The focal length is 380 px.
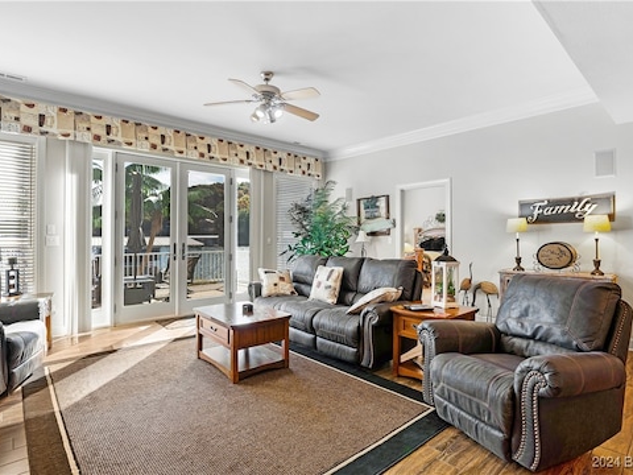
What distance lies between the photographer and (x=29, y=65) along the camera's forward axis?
3.50 meters

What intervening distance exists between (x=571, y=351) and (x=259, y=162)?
4.80 m

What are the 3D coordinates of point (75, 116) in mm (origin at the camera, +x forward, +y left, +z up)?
(4319, 2678, 1346)

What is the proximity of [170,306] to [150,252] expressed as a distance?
0.81 m

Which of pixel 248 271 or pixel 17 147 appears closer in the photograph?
pixel 17 147

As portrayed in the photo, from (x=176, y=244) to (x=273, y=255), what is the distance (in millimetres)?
1566

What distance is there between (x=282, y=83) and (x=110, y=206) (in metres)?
2.72

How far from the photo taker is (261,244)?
20.1 ft

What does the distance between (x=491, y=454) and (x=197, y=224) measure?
15.2 feet

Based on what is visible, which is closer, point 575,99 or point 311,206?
point 575,99

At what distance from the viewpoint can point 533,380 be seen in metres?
1.74

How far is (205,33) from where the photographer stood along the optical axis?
9.60ft

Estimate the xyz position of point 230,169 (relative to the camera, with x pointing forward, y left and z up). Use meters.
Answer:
(5.89, 1.32, 1.05)

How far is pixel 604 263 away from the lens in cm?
394

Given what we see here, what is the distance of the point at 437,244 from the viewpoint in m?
6.89

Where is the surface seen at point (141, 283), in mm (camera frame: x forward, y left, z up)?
(5101, 2307, -602)

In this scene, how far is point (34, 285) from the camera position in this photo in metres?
4.22

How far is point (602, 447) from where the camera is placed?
6.74ft

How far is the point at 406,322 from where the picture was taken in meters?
3.06

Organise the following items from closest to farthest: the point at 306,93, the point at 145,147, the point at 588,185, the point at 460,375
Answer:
the point at 460,375
the point at 306,93
the point at 588,185
the point at 145,147

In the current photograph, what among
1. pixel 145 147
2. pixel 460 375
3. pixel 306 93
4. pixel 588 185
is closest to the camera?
pixel 460 375

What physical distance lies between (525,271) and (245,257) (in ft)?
12.9
